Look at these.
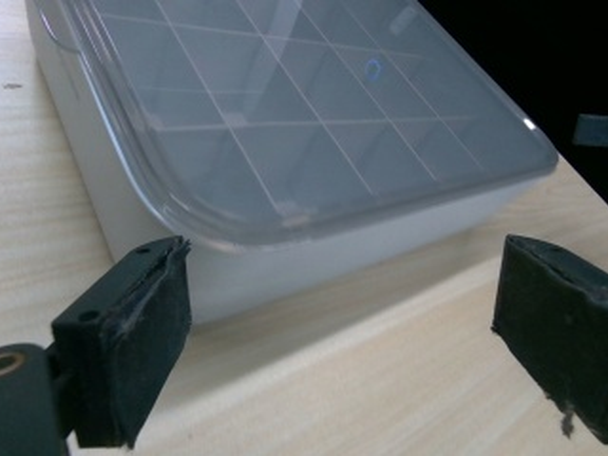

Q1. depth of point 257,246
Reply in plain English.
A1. Looks like 0.141 meters.

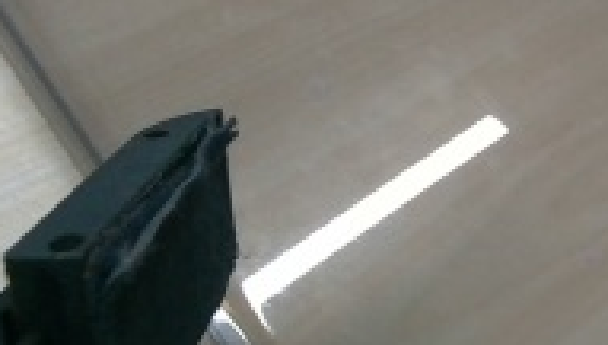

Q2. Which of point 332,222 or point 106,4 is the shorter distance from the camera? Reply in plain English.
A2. point 332,222

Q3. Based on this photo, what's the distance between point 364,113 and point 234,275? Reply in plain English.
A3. Approximately 0.053 meters.

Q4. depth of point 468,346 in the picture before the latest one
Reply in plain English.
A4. Somewhere near 0.270 meters.

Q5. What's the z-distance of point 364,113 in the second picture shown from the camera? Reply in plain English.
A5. 0.179 meters.

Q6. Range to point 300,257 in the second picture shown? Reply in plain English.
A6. Roughly 0.158 meters.

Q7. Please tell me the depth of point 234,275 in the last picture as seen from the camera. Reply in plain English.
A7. Approximately 0.155 meters.

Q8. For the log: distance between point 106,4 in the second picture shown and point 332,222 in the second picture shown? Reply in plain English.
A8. Best guess: 0.084 meters.

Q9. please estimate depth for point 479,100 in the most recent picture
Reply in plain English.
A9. Maybe 0.184 meters.

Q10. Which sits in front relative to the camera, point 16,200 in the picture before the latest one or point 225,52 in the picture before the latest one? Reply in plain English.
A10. Going with point 16,200 in the picture before the latest one.

